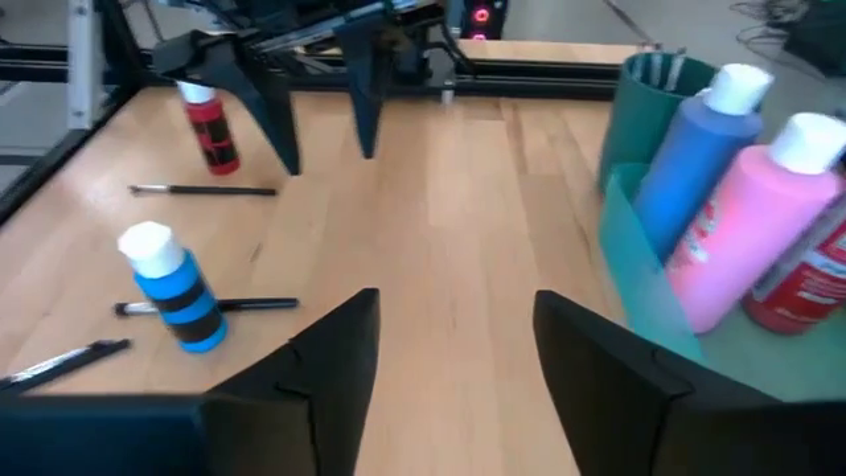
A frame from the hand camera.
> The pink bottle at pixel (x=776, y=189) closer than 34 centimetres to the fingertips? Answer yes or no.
Yes.
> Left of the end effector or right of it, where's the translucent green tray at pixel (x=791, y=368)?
Right.
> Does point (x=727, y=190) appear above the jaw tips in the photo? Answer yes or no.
Yes.
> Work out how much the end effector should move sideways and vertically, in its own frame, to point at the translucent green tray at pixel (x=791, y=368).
Right: 25.1 centimetres; down: 13.9 centimetres.
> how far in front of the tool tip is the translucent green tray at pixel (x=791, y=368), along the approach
15.4 centimetres.
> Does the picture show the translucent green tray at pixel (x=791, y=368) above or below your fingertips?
Below.
